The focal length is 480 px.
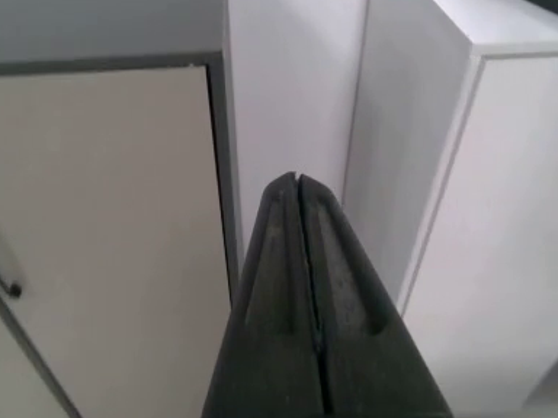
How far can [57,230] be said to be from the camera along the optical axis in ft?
1.298

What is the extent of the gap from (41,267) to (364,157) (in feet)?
1.256

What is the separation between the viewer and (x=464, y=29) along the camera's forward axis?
0.331 metres

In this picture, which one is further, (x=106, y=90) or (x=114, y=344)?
(x=114, y=344)

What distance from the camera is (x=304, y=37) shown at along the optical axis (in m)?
0.561

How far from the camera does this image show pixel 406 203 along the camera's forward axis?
0.455 m

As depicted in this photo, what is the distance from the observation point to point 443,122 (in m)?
0.364

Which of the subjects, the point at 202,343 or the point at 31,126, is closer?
the point at 31,126

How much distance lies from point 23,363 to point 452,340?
50.2 centimetres

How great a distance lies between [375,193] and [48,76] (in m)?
0.368

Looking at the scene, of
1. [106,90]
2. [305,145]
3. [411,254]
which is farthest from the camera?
[305,145]

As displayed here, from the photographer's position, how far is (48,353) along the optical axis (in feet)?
1.733

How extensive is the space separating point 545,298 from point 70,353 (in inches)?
20.82

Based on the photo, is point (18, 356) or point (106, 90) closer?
point (106, 90)

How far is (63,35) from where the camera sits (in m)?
0.336

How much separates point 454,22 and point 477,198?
14.5 cm

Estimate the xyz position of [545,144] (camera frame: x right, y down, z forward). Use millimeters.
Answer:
(204, -50, 371)

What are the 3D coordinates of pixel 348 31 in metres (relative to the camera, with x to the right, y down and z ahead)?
(0.080, -0.209, 0.561)

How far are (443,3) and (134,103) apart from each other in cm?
24.3

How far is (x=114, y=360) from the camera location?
0.547m

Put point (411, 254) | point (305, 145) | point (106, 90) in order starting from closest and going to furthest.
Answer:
1. point (106, 90)
2. point (411, 254)
3. point (305, 145)

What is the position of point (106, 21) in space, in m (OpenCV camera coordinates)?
(-0.131, -0.143, 0.355)

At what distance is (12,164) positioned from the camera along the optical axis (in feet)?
1.139
